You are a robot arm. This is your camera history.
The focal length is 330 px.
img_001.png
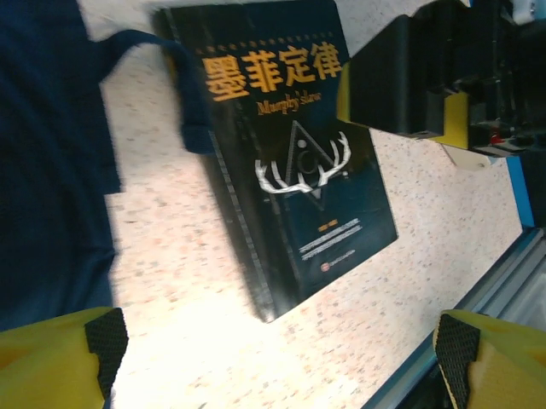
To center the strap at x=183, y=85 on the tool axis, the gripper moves 59 mm left and 45 mm up.
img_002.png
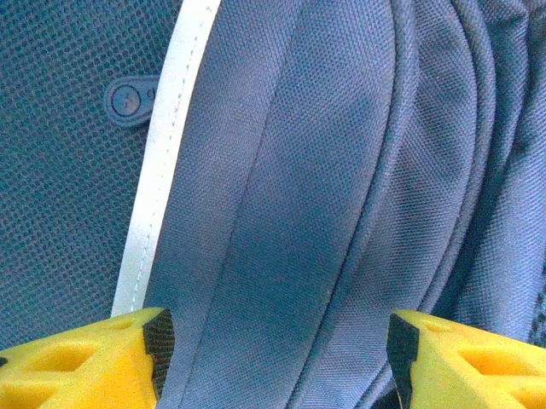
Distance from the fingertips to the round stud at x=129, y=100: 76 mm.
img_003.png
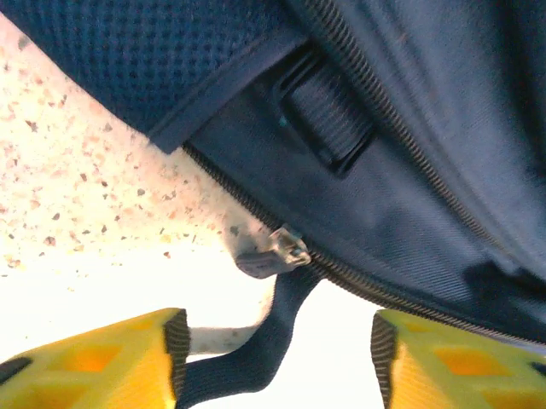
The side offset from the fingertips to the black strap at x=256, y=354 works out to 8 mm left.
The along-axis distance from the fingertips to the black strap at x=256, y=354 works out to 24 mm.
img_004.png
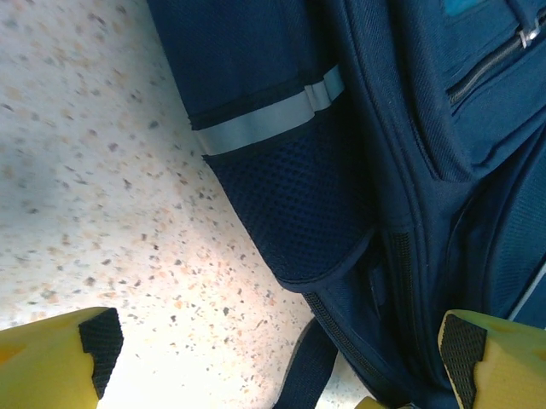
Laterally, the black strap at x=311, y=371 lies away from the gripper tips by 21 mm right.
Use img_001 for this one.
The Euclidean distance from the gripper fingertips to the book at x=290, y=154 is 159 mm.
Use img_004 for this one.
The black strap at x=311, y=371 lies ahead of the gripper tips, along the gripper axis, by 68 mm.
